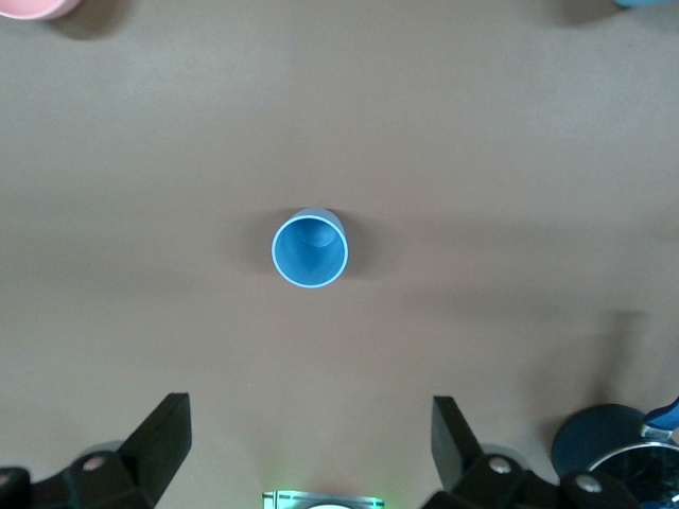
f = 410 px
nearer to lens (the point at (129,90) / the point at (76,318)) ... point at (129,90)
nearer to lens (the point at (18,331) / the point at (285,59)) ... point at (285,59)
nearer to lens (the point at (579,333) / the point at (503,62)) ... point at (503,62)
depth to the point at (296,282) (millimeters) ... 439
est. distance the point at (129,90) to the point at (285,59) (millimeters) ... 189
